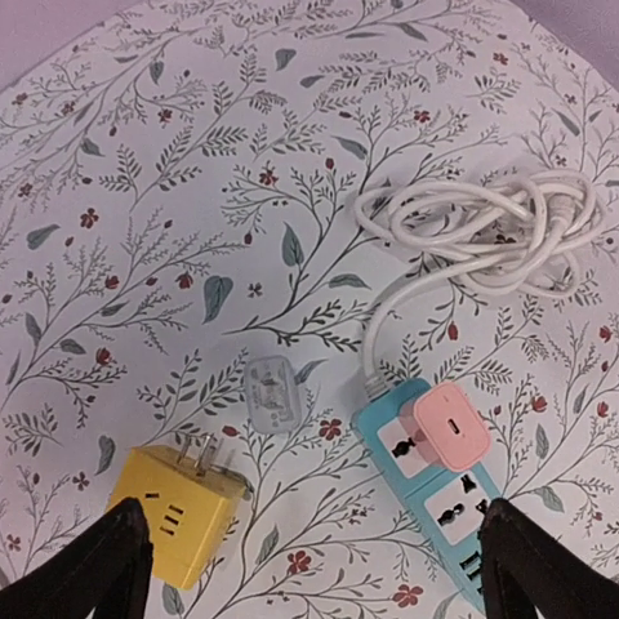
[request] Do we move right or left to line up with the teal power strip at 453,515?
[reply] right
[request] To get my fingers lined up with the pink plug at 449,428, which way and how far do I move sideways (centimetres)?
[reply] 6.3 centimetres right
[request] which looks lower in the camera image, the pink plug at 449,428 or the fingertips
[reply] the fingertips
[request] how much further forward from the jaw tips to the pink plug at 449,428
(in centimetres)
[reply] 9.0 centimetres
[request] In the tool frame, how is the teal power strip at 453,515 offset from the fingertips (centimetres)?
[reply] 7.9 centimetres right, then 11.6 centimetres down, then 8.9 centimetres forward
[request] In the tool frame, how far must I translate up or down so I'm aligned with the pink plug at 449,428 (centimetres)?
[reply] 4.9 centimetres down
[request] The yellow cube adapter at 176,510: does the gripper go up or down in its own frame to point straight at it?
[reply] down
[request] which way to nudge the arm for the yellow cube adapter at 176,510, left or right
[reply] left
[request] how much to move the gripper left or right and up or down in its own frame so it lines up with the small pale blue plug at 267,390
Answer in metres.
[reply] 0.025 metres left, then 0.052 metres down
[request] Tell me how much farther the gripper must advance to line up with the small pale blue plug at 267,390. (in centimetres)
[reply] 12.8 centimetres
